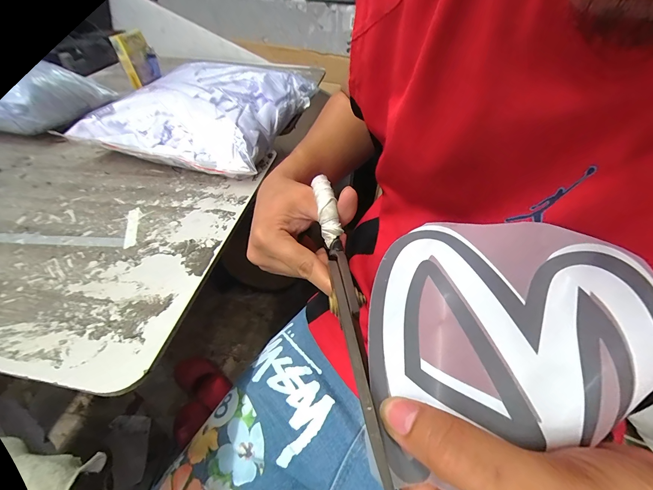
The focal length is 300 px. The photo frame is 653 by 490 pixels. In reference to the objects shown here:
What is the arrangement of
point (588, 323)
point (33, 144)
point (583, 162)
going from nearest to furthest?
1. point (588, 323)
2. point (583, 162)
3. point (33, 144)

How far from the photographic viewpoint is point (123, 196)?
0.408 meters

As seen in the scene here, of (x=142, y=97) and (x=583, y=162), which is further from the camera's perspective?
(x=142, y=97)

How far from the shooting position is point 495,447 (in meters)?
0.100

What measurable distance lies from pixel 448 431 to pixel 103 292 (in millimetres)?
329

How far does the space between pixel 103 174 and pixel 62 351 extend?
0.291 m

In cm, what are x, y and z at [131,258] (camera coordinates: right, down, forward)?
(-21.5, 1.5, 33.2)

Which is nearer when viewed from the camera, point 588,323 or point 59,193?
point 588,323

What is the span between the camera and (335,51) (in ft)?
3.378

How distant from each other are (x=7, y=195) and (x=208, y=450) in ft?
1.397

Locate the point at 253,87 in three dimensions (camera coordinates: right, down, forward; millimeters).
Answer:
(-125, -269, 515)

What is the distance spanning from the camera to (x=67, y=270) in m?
0.318

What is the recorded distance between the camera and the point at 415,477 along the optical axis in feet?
0.374

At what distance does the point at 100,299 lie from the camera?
294 millimetres

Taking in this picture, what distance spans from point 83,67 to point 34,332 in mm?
848

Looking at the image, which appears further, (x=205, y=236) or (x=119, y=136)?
(x=119, y=136)

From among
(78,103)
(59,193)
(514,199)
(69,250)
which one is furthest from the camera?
(78,103)

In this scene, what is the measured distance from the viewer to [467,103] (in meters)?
0.202

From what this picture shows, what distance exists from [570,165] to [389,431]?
182mm

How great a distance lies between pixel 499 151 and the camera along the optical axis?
0.203 metres

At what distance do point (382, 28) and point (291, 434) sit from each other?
408 millimetres

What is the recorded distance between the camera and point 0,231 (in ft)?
1.164

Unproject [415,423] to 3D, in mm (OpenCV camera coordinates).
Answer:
(34, 69, 116)
